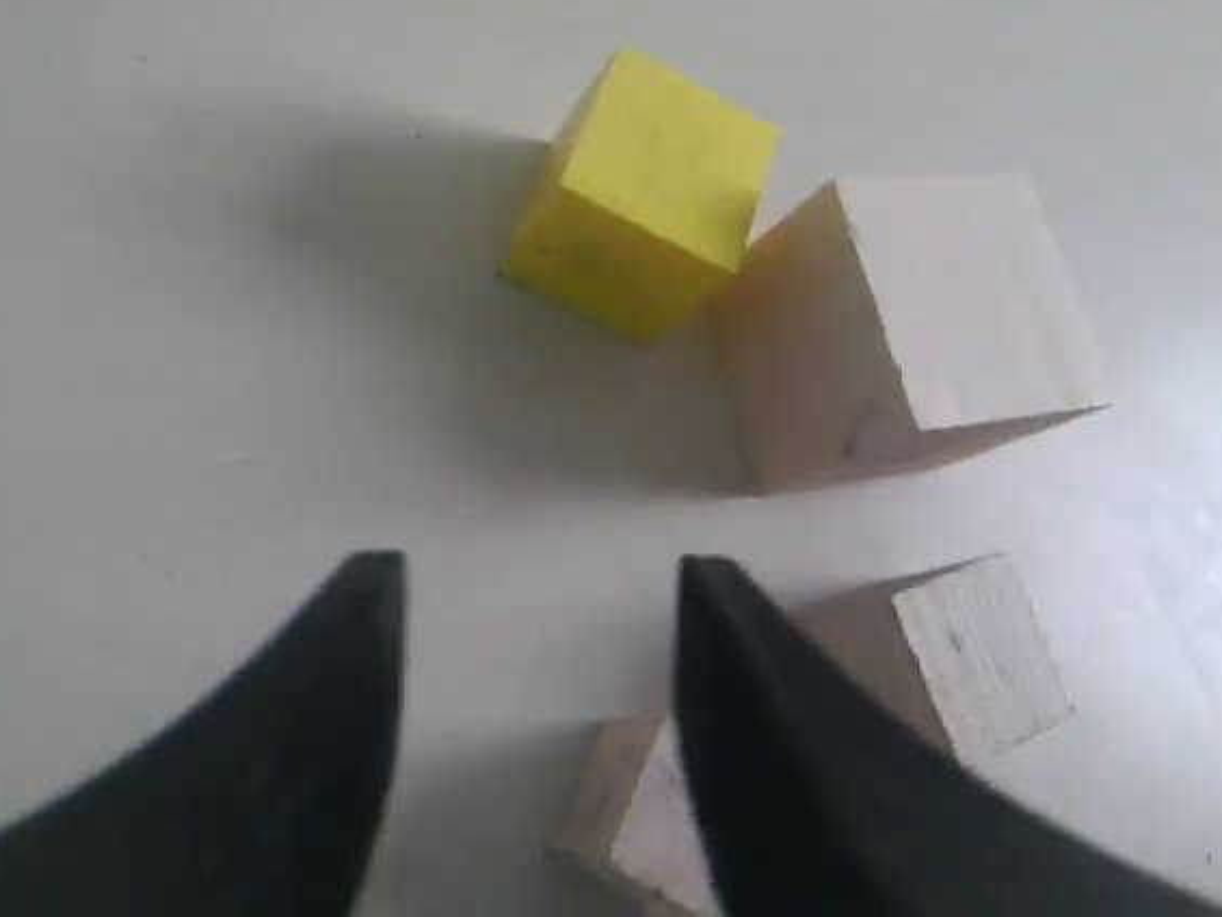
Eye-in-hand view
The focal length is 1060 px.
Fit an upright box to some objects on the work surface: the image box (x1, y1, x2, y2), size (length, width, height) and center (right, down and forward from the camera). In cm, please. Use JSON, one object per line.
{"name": "yellow cube", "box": [502, 48, 779, 340], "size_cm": [6.3, 6.2, 6.1], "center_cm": [0.5, -8.3, 34.5]}

